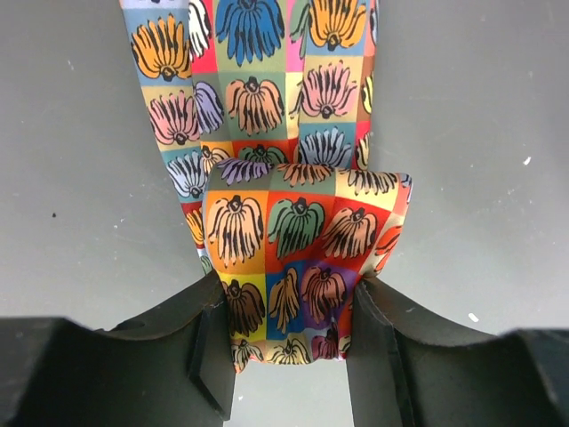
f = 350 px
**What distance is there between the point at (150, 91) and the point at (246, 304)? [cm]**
7.5cm

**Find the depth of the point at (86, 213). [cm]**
13.9cm

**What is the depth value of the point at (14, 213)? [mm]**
137mm

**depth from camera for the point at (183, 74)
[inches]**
4.3in

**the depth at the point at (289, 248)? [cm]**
10.2cm

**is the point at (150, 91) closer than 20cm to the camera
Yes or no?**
yes

